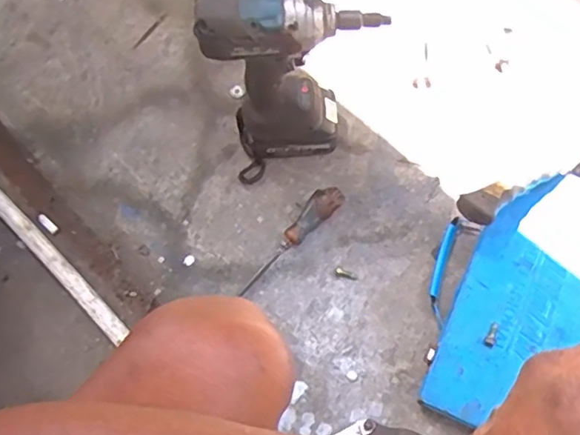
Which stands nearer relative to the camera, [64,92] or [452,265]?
[452,265]

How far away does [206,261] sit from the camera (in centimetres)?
69.6

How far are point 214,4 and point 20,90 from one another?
1.230 feet

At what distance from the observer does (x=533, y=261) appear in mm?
614

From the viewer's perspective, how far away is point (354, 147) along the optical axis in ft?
2.416

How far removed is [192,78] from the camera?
2.528 ft

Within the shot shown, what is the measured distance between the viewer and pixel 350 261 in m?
0.684

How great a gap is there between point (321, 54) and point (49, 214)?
1.233ft

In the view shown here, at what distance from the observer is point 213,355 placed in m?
0.344

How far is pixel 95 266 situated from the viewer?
0.706 meters

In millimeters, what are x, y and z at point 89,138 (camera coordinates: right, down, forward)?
(-244, -97, 748)

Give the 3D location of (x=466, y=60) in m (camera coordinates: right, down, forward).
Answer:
(0.233, -0.208, 0.739)

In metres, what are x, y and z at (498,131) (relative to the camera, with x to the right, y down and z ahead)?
(0.270, -0.111, 0.722)

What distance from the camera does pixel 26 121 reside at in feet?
2.509

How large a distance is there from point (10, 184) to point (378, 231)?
17.39 inches

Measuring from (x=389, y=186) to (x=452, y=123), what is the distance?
0.403 ft

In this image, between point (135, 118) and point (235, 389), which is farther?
point (135, 118)

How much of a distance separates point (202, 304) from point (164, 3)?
0.575 metres

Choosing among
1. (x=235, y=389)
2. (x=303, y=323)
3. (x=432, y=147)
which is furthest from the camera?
(x=432, y=147)

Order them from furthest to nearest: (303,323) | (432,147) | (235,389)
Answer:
(432,147)
(303,323)
(235,389)

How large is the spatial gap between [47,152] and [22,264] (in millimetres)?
140

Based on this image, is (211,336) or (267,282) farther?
(267,282)

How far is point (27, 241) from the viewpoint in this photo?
0.699 m
